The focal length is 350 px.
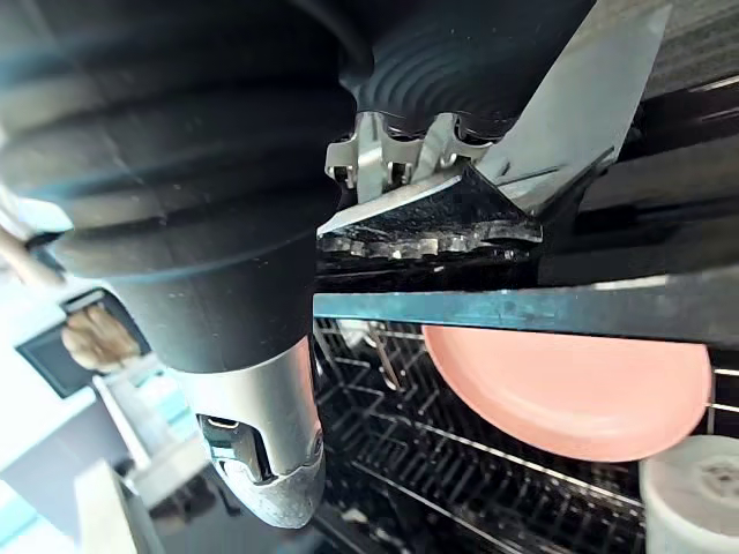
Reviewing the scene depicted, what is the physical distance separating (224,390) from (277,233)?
1.88 inches

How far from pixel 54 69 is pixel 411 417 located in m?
0.506

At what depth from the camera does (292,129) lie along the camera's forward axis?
55 mm

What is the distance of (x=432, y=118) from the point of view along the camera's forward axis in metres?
0.082

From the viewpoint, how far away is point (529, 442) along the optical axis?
33.5cm

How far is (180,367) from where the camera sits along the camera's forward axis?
83mm

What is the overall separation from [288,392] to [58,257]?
2.45 inches

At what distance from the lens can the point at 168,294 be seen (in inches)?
2.58

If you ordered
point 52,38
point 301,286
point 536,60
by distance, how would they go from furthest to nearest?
point 301,286 > point 536,60 > point 52,38

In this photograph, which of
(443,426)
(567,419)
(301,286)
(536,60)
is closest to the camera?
(536,60)

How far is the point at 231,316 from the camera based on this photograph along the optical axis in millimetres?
74

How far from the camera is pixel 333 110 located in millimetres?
59

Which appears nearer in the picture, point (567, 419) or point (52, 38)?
point (52, 38)

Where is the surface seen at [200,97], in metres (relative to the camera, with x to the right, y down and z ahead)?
(-0.021, -0.025, 0.046)

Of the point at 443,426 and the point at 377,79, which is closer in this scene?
the point at 377,79

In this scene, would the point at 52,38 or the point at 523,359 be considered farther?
the point at 523,359

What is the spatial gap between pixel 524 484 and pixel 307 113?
1.472 ft

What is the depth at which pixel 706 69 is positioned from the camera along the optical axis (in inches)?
8.12

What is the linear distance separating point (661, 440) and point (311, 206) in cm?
32.0

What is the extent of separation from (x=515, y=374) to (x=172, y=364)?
32.8 cm

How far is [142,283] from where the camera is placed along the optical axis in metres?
0.063

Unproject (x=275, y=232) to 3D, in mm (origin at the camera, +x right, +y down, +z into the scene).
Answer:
(-15, -10, 63)

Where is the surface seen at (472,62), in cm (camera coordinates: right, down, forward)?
(2.0, -4.0, 6.1)
